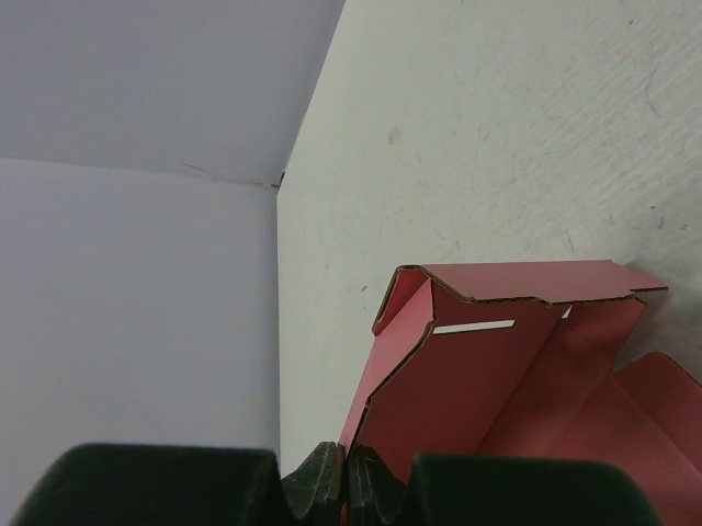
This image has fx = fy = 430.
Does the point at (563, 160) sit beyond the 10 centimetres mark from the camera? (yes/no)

Yes.

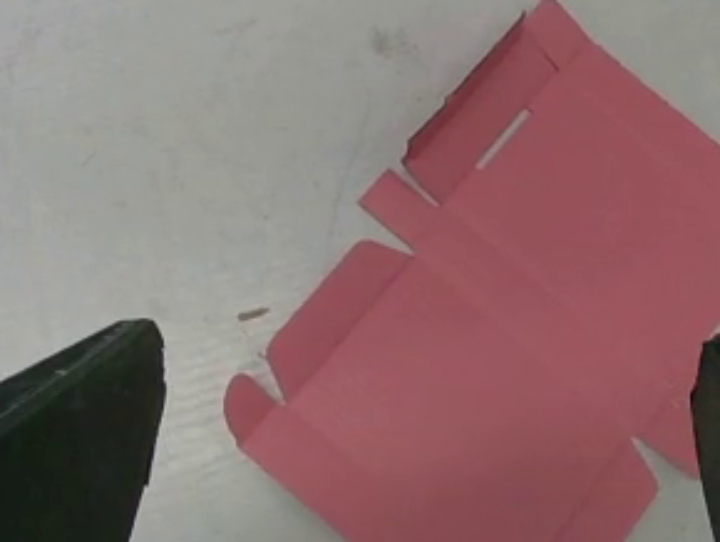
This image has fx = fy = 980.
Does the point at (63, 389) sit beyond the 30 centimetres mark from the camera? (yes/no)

No.

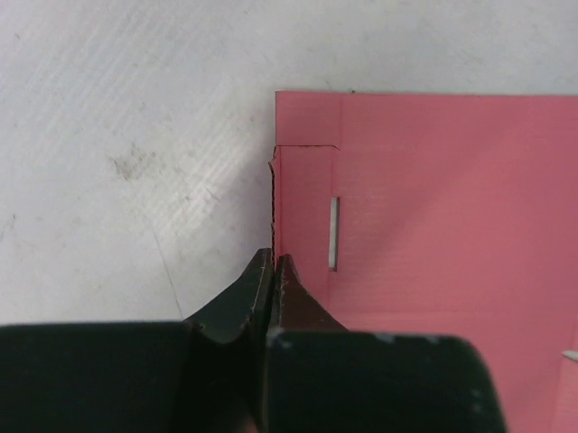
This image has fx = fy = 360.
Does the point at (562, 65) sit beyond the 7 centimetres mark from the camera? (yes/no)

Yes.

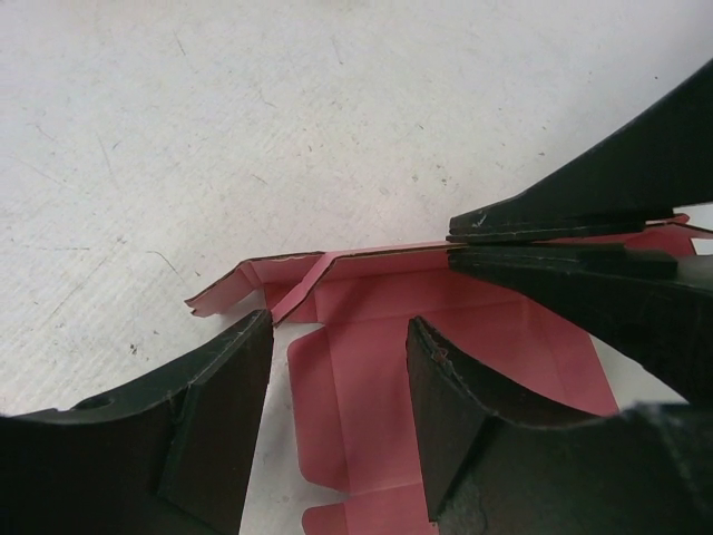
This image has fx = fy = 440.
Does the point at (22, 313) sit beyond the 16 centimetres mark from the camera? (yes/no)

Yes.

